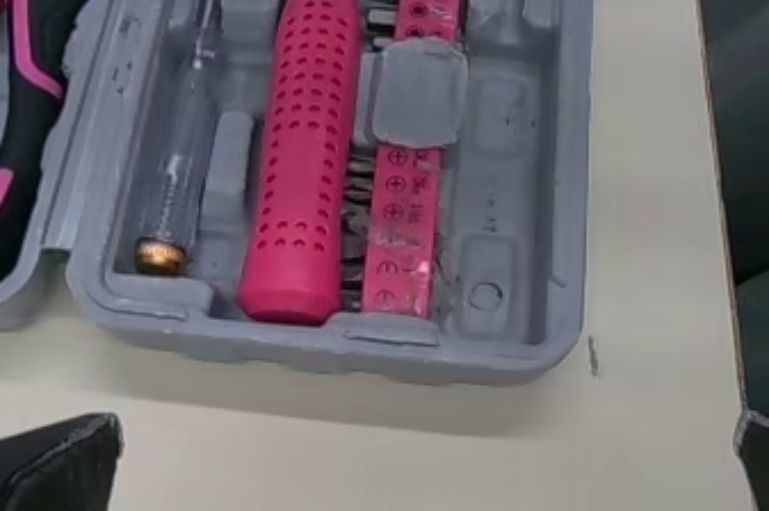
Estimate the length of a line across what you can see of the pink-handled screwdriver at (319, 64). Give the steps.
Actual span ≈ 2.1 cm
Edge pixels: (274, 60), (356, 68)
Apparent span = √((356 − 274)² + (68 − 60)²) = 82 px
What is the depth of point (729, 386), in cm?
21.8
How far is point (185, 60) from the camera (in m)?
0.24
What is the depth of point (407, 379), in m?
0.21
